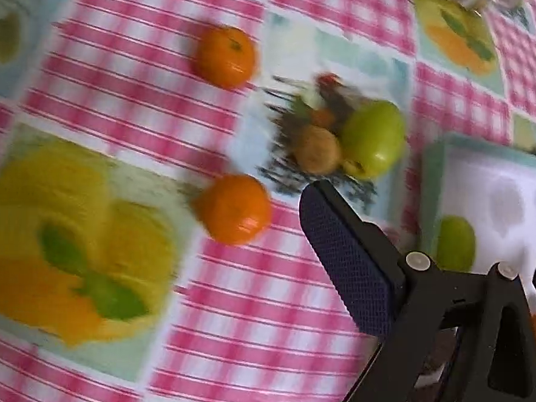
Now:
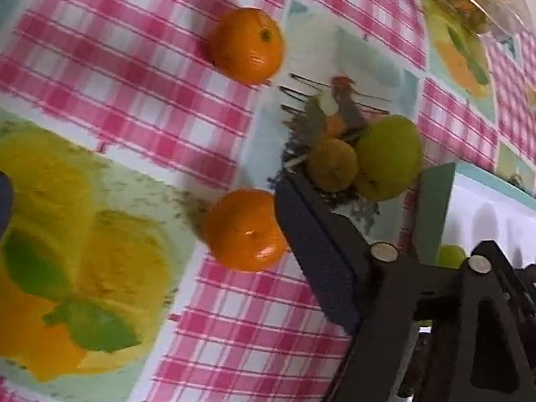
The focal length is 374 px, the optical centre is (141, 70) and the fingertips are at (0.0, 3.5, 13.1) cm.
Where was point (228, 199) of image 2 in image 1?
[213, 182]
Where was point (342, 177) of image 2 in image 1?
[323, 160]
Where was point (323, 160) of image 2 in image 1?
[303, 146]
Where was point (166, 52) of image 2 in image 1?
[160, 72]
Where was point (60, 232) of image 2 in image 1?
[82, 220]
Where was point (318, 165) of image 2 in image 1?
[300, 151]
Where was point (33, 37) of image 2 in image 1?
[54, 72]
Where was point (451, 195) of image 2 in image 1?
[446, 168]
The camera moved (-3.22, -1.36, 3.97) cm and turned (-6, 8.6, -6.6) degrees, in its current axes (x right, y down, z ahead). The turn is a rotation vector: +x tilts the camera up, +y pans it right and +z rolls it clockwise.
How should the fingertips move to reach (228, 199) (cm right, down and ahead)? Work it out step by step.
Same point in image 1: (213, 182)
Lens distortion: small
Without the rotation = (213, 182) rotated by (6, -8.6, 6.6) degrees = (144, 143)
Shift in x = 144 − 228 = -84 px
Pixels from centre = 144 − 141 = 3 px
Depth = (focal length × move right − pixels from centre × move ahead) / shift = (374 × (-3.22) − 3 × 3.97) / (-84) = (-1204.28 − 11.91) / (-84) = -1216.19 / (-84) = 14.5 cm
Right of the camera ≈ 3.6 cm
Down from the camera ≈ 5.3 cm
From the fingertips = (right, down, depth) − fingertips = (3.6, 5.3, 14.5) − (0.0, 3.5, 13.1) = (3.6, 1.8, 1.4) cm
Between the fingers? no
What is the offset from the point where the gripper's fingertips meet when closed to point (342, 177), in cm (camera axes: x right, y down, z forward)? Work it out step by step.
Same point in image 1: (323, 160)
Lens distortion: too large to triangulate
Estimated depth ≈ 15.3 cm
Right of the camera ≈ 9.5 cm
Down from the camera ≈ 5.0 cm
From the fingertips = (right, down, depth) − fingertips = (9.5, 5.0, 15.3) − (0.0, 3.5, 13.1) = (9.5, 1.5, 2.2) cm
Between the fingers? no
